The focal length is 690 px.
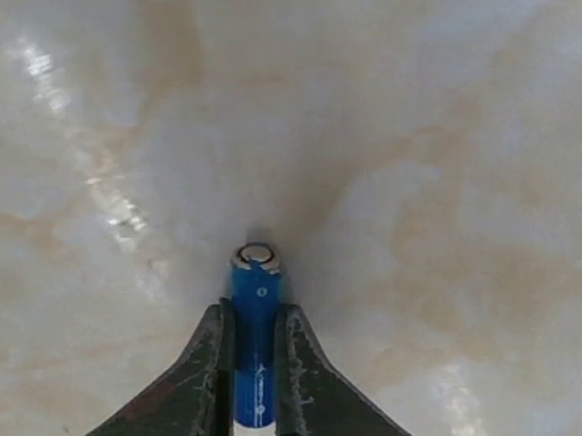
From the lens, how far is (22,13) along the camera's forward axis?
0.411 ft

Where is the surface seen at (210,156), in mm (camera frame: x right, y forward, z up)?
(-16, 135, 12)

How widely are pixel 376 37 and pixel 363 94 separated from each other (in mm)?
11

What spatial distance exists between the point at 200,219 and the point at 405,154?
0.143 ft

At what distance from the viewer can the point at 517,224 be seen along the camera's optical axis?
5.29 inches

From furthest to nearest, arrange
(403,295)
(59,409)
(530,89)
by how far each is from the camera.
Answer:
1. (59,409)
2. (403,295)
3. (530,89)

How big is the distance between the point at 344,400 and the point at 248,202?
56mm

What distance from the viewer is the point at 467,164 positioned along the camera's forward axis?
130mm

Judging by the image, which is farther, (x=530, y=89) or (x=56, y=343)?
(x=56, y=343)

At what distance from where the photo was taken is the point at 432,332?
14.9cm

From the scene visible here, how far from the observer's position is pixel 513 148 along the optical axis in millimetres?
127

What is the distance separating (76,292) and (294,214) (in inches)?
2.15

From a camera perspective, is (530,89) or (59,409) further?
(59,409)

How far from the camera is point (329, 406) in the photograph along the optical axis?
90 millimetres

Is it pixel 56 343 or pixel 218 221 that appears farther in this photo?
pixel 56 343

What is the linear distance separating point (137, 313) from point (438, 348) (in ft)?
0.222

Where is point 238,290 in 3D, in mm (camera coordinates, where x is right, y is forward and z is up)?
(-11, 143, -15)

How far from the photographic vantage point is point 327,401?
0.092 metres

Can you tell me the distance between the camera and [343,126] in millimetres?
129

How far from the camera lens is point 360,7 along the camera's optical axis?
118 mm

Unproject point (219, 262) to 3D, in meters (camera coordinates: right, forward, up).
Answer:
(-0.015, 0.146, -0.009)

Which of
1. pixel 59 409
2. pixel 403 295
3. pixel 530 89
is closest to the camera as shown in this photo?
pixel 530 89
